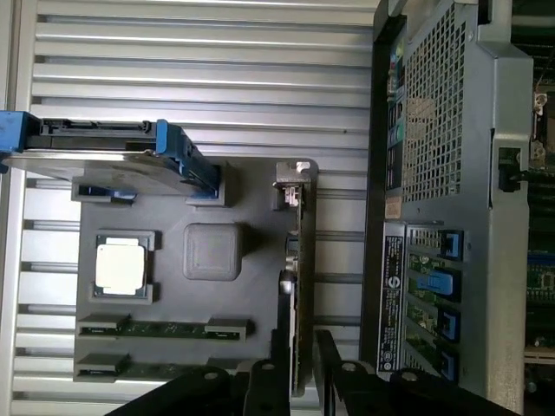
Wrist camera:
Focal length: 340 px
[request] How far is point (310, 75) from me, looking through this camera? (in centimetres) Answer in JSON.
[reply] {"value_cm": 32.2}
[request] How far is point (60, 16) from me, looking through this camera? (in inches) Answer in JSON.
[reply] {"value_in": 12.9}
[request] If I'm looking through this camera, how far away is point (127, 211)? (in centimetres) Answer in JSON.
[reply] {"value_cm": 31.1}
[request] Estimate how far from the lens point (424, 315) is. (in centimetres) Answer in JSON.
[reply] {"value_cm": 26.2}
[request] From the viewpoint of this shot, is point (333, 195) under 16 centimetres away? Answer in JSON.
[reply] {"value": false}
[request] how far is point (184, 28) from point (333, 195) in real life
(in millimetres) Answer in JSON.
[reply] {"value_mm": 215}
